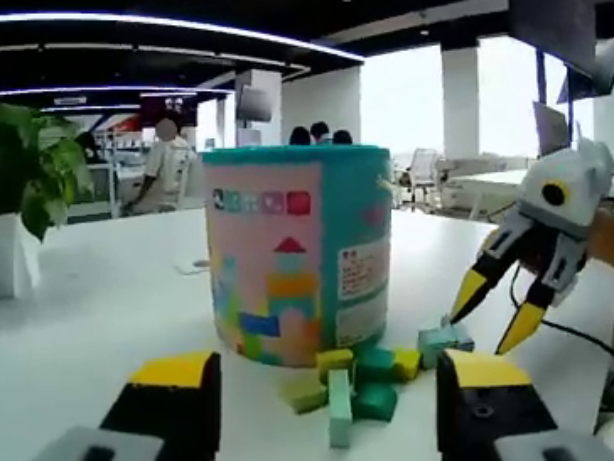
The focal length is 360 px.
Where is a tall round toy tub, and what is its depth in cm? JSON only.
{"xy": [299, 213], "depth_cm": 28.9}
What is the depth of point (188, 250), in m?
0.699
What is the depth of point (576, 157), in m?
0.252
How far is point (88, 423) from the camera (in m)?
0.197
